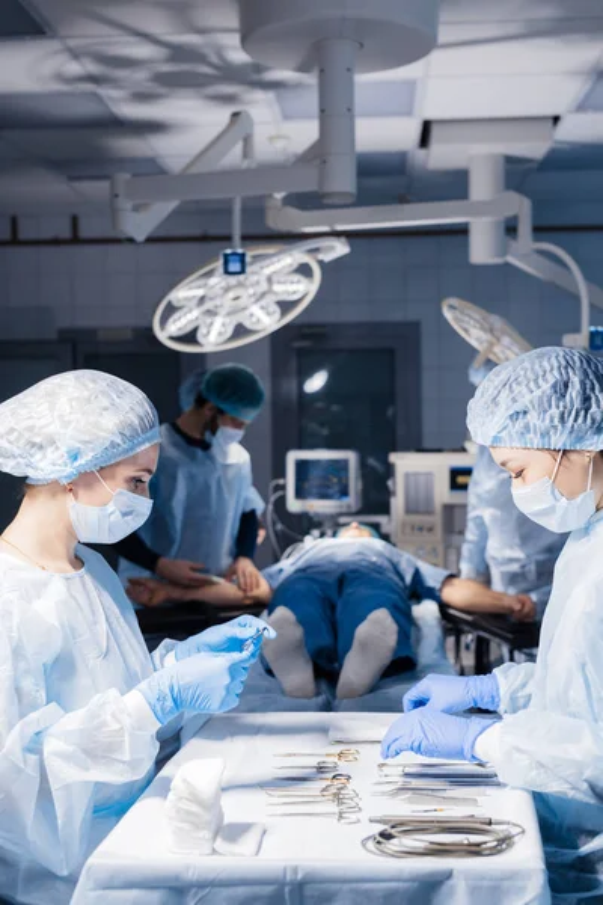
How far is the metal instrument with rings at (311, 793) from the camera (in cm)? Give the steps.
Edge pixels: (265, 793), (357, 793)
Actual size ≈ 13.7 cm
Apparent size = 357 - 265 = 92 px
Focal length ≈ 1130 px
Distance = focal length * actual size / apparent size = 1130 * 13.7 / 92 = 168.3 cm
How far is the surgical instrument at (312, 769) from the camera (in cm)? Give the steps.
Edge pixels: (276, 770), (339, 767)
Actual size ≈ 10.3 cm
Apparent size = sqrt((339 - 276)^2 + (770 - 767)^2) = 63 px
Distance = focal length * actual size / apparent size = 1130 * 10.3 / 63 = 184.7 cm
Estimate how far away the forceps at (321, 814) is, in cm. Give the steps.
Edge pixels: (269, 812), (360, 818)
Actual size ≈ 12.8 cm
Apparent size = sqrt((360 - 269)^2 + (818 - 812)^2) = 91 px
Distance = focal length * actual size / apparent size = 1130 * 12.8 / 91 = 158.9 cm
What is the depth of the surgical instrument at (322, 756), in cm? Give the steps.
Edge pixels: (276, 758), (360, 755)
Actual size ≈ 13.8 cm
Apparent size = sqrt((360 - 276)^2 + (758 - 755)^2) = 84 px
Distance = focal length * actual size / apparent size = 1130 * 13.8 / 84 = 185.6 cm
